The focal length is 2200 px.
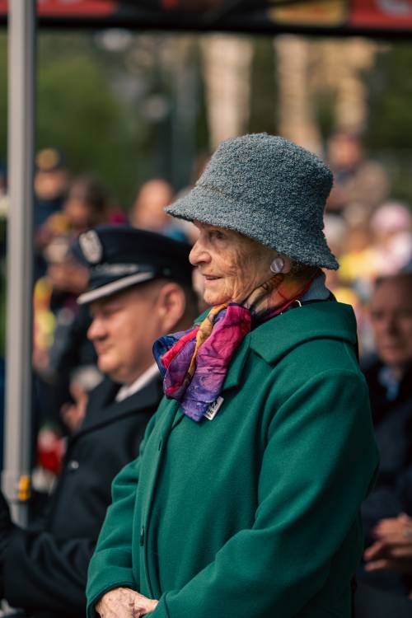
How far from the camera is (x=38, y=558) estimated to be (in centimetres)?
614

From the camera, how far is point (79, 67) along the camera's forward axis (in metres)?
59.0

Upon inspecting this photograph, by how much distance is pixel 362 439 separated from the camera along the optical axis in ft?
14.6

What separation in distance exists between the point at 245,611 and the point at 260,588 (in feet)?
0.21

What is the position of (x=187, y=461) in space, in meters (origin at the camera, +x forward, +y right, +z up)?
(4.75, -0.04, -0.33)

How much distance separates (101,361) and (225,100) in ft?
163

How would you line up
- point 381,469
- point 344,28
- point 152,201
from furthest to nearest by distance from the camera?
point 152,201 > point 344,28 > point 381,469

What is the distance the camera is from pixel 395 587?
7.39 metres

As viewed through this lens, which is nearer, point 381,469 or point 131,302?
point 131,302

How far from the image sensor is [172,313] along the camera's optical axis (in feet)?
22.2

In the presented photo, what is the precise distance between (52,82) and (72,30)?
45.8m

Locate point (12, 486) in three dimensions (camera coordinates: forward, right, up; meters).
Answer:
(7.51, -0.66, -0.61)

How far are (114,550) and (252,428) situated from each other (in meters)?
0.76

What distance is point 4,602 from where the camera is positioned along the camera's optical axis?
7.35m

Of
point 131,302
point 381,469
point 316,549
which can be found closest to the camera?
point 316,549

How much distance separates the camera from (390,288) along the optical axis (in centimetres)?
945

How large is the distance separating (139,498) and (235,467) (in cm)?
54

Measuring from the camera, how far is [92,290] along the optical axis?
22.3 feet

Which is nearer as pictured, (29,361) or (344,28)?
(29,361)

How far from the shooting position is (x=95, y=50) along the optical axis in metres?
69.4

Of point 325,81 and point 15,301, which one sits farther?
point 325,81

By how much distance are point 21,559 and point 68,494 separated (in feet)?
1.39

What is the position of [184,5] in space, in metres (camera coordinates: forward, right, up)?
(10.66, -0.11, 1.47)
